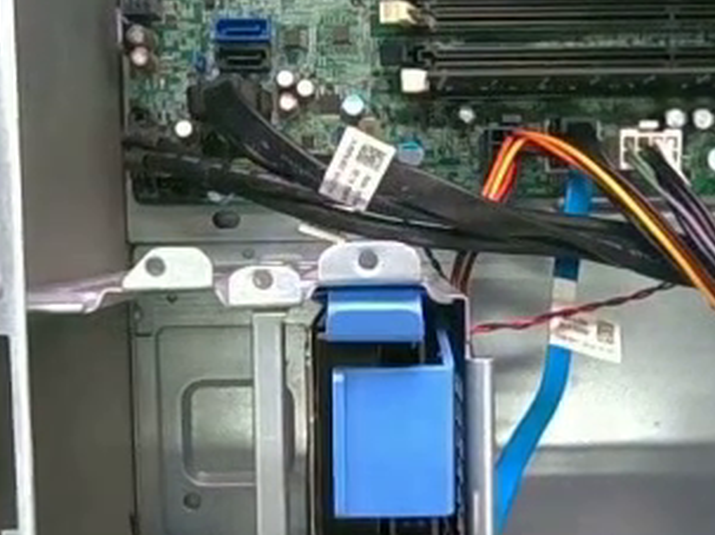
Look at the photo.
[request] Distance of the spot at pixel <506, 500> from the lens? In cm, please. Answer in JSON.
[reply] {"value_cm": 25.2}
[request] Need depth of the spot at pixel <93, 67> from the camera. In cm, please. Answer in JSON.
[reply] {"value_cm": 25.9}
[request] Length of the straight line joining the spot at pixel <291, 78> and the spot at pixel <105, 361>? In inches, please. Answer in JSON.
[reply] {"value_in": 4.1}
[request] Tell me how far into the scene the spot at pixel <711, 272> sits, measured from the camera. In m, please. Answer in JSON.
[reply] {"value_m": 0.244}
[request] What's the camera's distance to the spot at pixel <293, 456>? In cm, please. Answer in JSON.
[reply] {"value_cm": 16.8}
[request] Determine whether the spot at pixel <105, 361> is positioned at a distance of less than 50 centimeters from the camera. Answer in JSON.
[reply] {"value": true}
